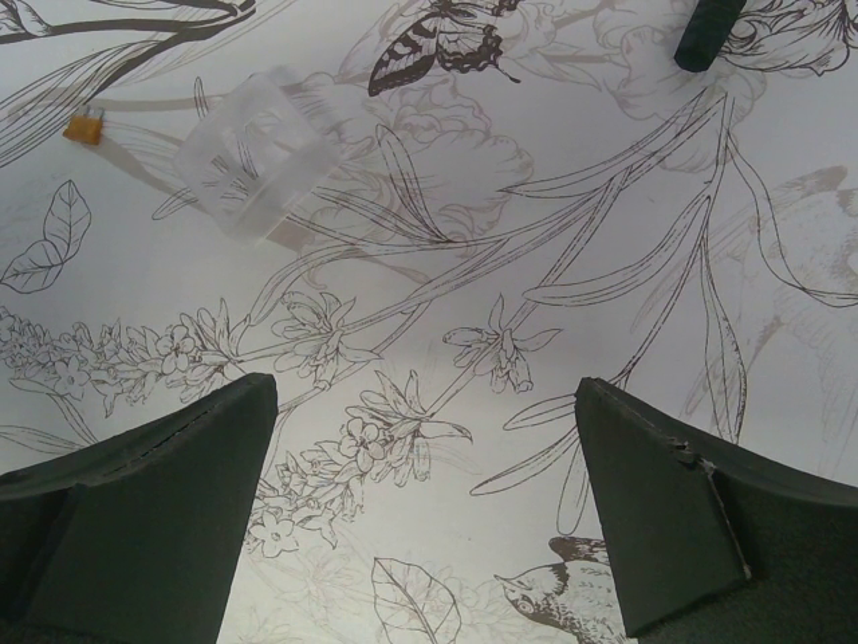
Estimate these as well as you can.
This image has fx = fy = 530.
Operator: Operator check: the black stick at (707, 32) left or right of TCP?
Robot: right
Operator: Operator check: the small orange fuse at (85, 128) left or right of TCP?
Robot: left
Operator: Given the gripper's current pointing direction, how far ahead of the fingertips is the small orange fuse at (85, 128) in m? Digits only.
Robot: 0.166
